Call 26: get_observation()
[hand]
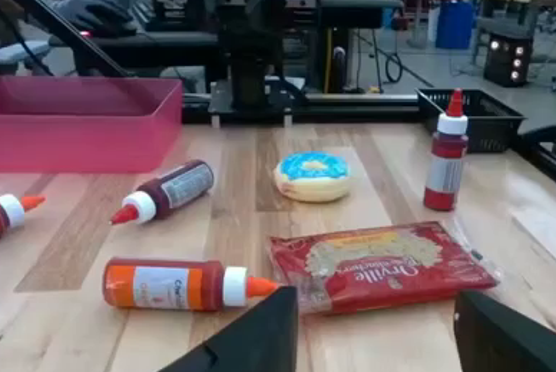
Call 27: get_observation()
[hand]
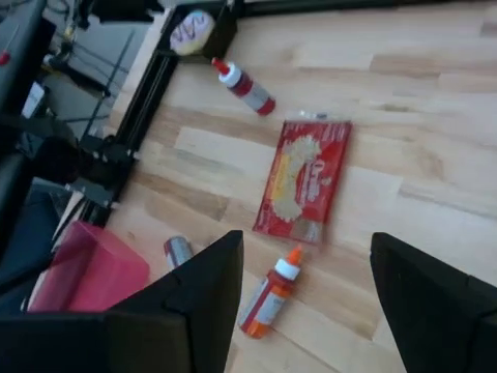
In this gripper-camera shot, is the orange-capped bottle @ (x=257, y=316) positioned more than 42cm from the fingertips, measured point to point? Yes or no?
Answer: no
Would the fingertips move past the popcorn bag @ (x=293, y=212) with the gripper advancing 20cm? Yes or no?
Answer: no
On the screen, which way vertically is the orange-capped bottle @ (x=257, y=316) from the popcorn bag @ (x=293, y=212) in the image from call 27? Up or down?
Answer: down
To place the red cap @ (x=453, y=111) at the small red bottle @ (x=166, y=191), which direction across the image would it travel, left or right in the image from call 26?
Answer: left
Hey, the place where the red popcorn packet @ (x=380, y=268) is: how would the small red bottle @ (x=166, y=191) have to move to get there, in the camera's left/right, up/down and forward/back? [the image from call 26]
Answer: 19.2cm right; 6.4cm down; 7.6cm back
